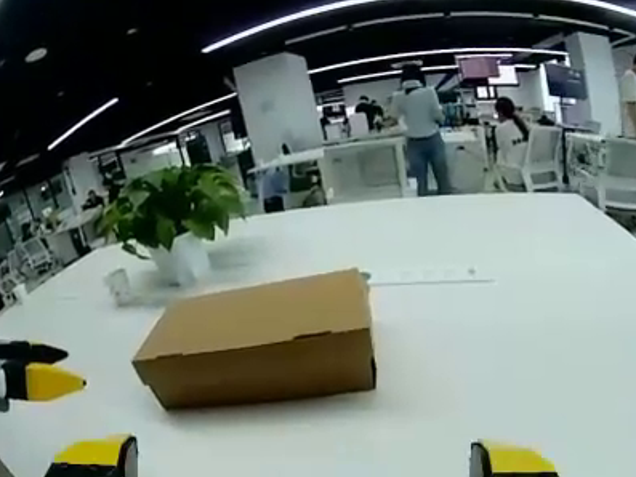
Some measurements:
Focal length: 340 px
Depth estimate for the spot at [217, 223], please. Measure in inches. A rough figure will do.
33 inches.
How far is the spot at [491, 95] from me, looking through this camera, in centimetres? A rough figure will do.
316 centimetres.
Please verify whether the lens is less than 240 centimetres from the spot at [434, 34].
Nope.
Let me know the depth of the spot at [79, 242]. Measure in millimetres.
4342 millimetres.
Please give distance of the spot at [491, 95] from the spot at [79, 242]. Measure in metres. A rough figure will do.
5.92 metres.
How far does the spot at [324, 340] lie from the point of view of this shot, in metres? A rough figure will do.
0.34 metres.
